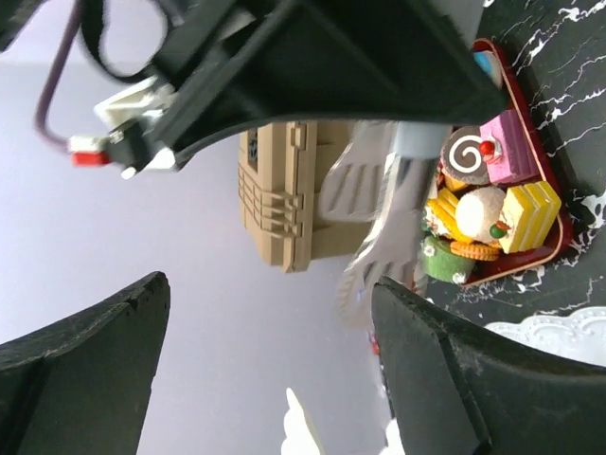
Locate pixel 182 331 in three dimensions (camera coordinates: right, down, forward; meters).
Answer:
(-0.213, 0.182, 0.706)

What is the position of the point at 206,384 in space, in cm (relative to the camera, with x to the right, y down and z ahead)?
(-16.6, 26.9, 69.0)

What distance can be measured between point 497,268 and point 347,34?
0.390 metres

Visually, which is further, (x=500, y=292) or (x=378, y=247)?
(x=500, y=292)

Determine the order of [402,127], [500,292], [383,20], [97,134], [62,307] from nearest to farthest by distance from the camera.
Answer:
1. [383,20]
2. [402,127]
3. [500,292]
4. [62,307]
5. [97,134]

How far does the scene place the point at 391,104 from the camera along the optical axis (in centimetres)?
14.7

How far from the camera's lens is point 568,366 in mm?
71

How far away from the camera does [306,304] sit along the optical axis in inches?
30.35

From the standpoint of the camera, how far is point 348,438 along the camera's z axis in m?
0.717

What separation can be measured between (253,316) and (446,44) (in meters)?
0.660

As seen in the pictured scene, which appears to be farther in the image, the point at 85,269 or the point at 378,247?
the point at 85,269

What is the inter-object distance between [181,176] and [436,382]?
0.754 m

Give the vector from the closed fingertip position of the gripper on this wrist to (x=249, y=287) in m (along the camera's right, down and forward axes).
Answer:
(-0.088, 0.092, 0.607)

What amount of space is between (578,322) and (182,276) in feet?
1.927

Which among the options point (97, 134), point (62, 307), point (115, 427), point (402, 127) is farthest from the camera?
point (97, 134)

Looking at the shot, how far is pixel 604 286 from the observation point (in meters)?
0.351

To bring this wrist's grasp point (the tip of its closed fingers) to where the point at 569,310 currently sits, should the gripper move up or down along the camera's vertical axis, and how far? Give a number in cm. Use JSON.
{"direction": "down", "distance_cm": 5.6}

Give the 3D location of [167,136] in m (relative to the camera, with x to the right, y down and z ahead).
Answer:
(-0.051, -0.034, 0.152)

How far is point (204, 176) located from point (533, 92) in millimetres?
572

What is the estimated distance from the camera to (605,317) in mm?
331

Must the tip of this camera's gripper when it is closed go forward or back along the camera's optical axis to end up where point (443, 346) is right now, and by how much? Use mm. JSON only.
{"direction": "back", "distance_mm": 62}

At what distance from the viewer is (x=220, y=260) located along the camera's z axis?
75.6cm

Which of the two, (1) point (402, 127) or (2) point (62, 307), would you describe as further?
(2) point (62, 307)

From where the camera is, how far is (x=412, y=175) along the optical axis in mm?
167

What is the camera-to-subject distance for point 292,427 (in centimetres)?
30.7

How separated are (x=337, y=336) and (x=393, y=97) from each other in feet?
2.198

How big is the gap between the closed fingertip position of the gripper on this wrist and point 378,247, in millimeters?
55
